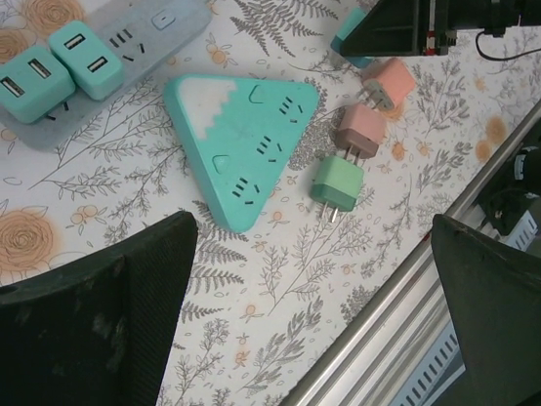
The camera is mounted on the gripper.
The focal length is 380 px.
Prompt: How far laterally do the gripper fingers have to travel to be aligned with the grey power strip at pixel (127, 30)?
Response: The side-to-side move that centers the gripper on the grey power strip at pixel (127, 30) is 14 centimeters to the left.

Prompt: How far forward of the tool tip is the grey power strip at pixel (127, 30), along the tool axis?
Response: Only counting the approach direction, the grey power strip at pixel (127, 30) is forward of the fingertip plane by 19 centimeters.

